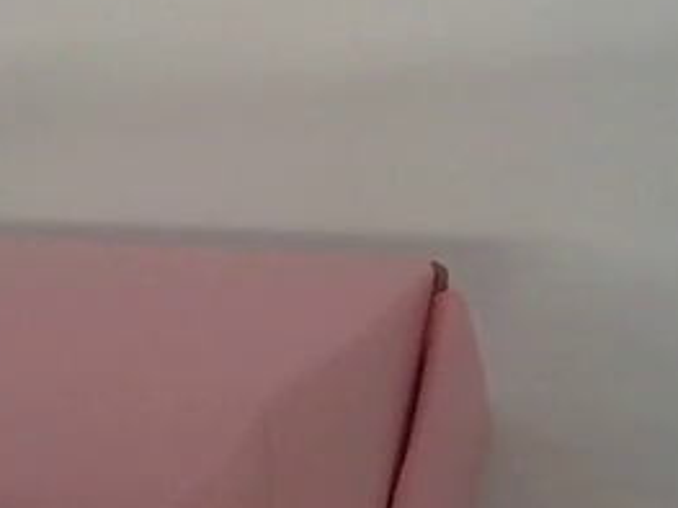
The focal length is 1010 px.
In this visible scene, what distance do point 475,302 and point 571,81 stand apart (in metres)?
0.060

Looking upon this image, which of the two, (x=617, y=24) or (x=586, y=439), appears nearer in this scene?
(x=586, y=439)

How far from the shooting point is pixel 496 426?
0.617 feet

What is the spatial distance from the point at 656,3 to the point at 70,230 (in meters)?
0.146

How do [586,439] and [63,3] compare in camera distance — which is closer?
[586,439]

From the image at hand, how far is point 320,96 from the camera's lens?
24.4 centimetres

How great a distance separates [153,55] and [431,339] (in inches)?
5.12

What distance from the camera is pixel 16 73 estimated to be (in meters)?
0.277

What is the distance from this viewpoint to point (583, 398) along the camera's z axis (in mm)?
187

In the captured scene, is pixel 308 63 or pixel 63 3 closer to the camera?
pixel 308 63

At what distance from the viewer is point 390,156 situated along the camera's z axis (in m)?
0.228

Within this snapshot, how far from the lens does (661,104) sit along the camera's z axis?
219mm

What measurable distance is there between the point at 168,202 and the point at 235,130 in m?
0.025

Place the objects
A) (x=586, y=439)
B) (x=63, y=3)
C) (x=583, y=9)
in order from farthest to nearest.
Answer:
(x=63, y=3) → (x=583, y=9) → (x=586, y=439)

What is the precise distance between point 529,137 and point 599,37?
0.105 feet

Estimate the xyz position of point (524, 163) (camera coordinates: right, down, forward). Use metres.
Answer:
(0.039, -0.019, 0.219)

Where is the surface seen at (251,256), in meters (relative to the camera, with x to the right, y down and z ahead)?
(-0.019, 0.000, 0.209)

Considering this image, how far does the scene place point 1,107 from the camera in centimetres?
26.9

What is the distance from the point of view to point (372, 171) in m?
0.227

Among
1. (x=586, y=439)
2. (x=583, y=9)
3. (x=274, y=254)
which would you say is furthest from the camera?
(x=583, y=9)

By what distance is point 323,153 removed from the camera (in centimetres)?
23.3

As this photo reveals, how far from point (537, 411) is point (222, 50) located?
128 mm

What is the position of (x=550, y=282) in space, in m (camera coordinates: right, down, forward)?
(0.040, 0.005, 0.202)
